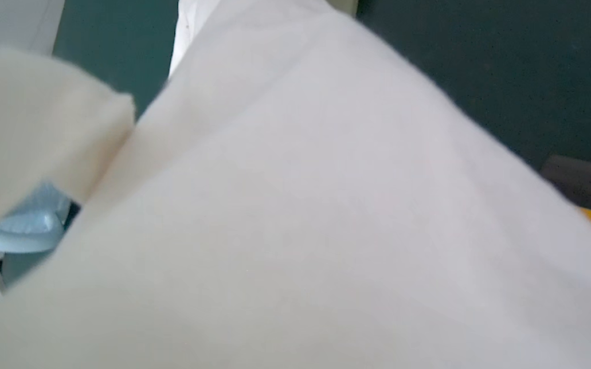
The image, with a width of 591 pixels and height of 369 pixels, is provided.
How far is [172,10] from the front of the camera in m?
0.331

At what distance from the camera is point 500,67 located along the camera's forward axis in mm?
182

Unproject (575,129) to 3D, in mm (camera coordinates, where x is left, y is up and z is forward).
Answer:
(-124, 22, 163)

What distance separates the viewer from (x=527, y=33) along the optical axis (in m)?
0.176

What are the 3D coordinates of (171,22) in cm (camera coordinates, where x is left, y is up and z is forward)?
(10.0, 12.3, 33.2)

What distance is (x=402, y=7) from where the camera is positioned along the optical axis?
0.700ft

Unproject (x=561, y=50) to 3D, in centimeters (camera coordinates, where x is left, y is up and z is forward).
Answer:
(-12.0, 5.6, 16.8)

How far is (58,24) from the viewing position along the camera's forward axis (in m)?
0.450

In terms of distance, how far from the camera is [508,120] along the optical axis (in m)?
0.179

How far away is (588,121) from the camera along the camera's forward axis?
16.0 centimetres

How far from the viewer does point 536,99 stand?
0.172 m

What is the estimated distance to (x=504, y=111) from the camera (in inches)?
7.09
